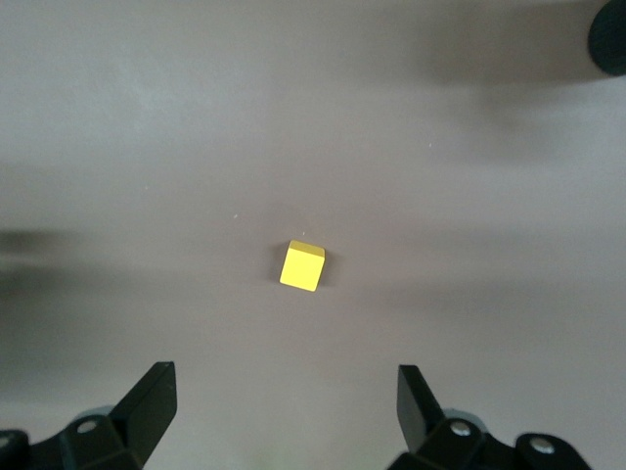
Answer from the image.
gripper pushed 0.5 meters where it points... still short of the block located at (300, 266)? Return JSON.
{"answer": false}

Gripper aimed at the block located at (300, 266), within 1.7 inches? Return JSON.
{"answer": true}

